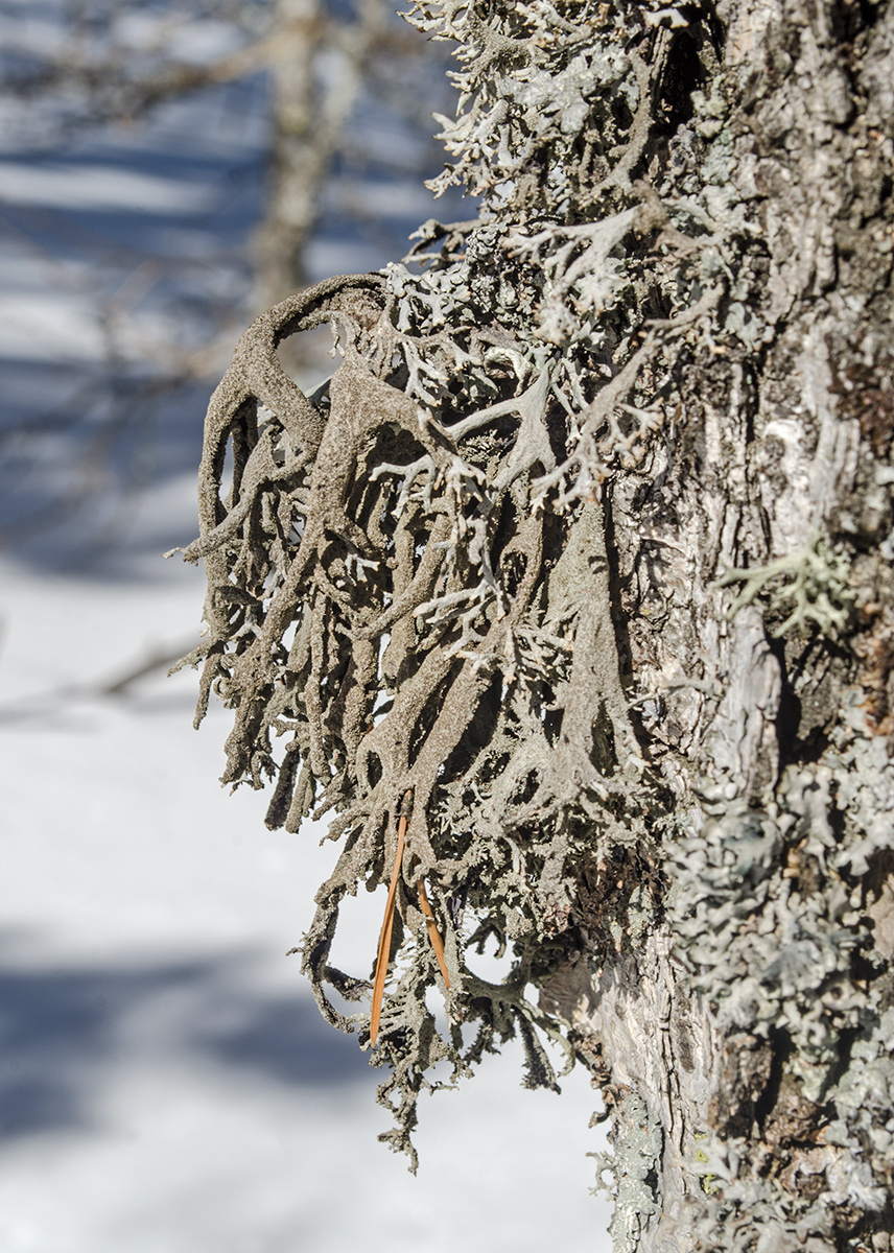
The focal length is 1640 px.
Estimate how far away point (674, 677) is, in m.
0.188
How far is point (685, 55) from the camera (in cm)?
17.5
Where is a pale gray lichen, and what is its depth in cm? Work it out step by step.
Position in the image: (798, 589)
Edge pixels: (714, 587), (850, 589)
Apparent size = sqrt((850 - 714)^2 + (589 - 587)^2) = 136 px
Actual size ≈ 1.4 cm
Depth = focal length * actual size / apparent size = 1640 * 1.4 / 136 = 16.9 cm
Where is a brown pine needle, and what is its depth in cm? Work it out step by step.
Position in the image: (385, 936)
Edge pixels: (373, 1044), (402, 813)
Apparent size = sqrt((402 - 373)^2 + (1044 - 813)^2) = 233 px
Actual size ≈ 2.9 cm
Depth = focal length * actual size / apparent size = 1640 * 2.9 / 233 = 20.4 cm
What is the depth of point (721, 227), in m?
0.170
